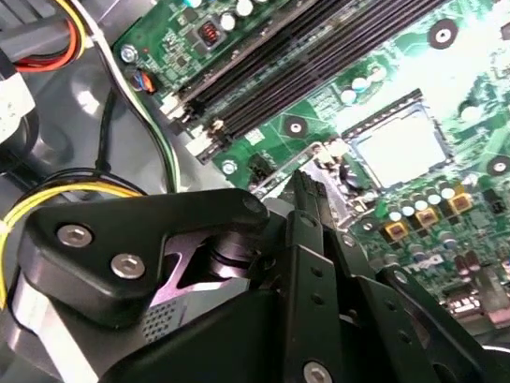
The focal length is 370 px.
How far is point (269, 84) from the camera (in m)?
0.170
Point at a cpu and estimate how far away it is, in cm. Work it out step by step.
Pixel: (403, 148)
Opposite edges: (370, 168), (433, 133)
Apparent size = sqrt((433 - 370)^2 + (168 - 133)^2) = 72 px
Real size: about 3.3 cm
Distance = focal length * real size / apparent size = 370 * 3.3 / 72 = 17.0 cm
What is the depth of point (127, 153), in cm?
21.8
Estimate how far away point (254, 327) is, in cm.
7.6
